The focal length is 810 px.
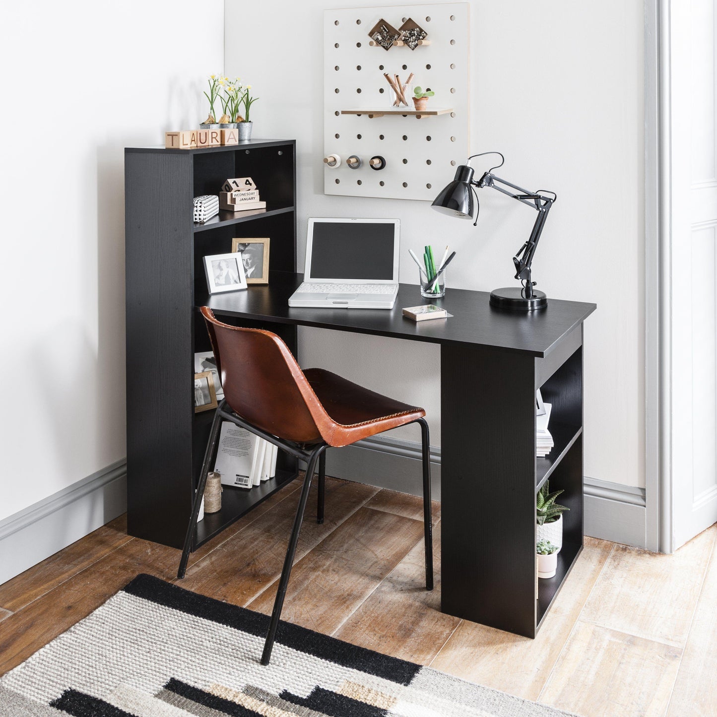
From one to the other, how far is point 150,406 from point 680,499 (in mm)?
1615

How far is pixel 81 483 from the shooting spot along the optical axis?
2.50 meters

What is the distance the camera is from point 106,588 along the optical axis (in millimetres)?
2225

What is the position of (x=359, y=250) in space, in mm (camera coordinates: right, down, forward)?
(3, -331, 2475)

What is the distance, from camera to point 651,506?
2.41m

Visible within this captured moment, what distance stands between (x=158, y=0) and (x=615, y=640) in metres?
2.27

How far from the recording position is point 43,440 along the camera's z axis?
2350 millimetres

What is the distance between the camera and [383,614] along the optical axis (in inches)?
83.1

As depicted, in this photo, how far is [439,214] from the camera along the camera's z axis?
2.59 metres

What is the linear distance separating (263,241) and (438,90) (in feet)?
2.36

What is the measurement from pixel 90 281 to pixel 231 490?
83cm

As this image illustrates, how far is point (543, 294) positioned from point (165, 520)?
131 cm

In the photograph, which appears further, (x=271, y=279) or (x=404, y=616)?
(x=271, y=279)

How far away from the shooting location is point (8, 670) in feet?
6.17

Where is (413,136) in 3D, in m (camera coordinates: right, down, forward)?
(0.17, -0.70, 2.56)

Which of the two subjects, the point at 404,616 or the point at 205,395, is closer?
the point at 404,616

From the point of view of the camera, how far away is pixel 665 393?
2.33 metres

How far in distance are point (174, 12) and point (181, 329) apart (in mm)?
1065

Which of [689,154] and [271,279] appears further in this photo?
[271,279]

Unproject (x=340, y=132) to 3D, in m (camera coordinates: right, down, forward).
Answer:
(-0.06, -0.75, 2.68)

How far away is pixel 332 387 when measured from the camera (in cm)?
236
